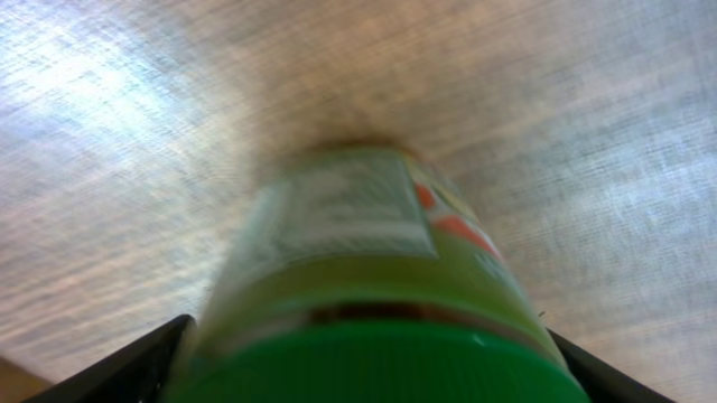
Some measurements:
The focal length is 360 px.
Question: What distance is there between the surface at (207, 382) and the surface at (552, 105)? Tell me briefly.
Answer: My estimate is 9.8 centimetres.

Question: How far from the camera would you say the surface at (207, 382) is? Tell me briefly.
Answer: It's roughly 5.5 centimetres from the lens.

Question: Camera distance of the surface at (552, 105)? Tell me briefly.
Answer: That's 9.3 centimetres.

Question: What depth would a depth sensor at the camera report for the surface at (355, 259)? Tell me briefly.
Answer: I'd say 6.4 centimetres.

Question: Say how far the surface at (715, 104) is from the surface at (570, 348). Tell me briefly.
Answer: Straight line: 7.7 centimetres.

Question: How far is the surface at (361, 212) located from the surface at (355, 259)? Tell me briefly.
Answer: Around 1.4 centimetres.

